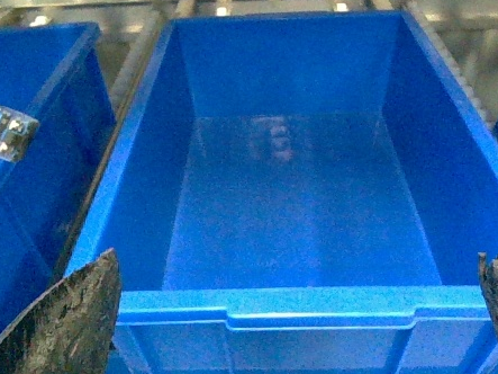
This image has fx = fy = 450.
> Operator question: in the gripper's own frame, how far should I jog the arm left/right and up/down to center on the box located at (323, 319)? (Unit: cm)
Right by 3.2 cm, then down by 16.5 cm.
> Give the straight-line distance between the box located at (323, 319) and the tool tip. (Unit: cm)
21.3 cm.
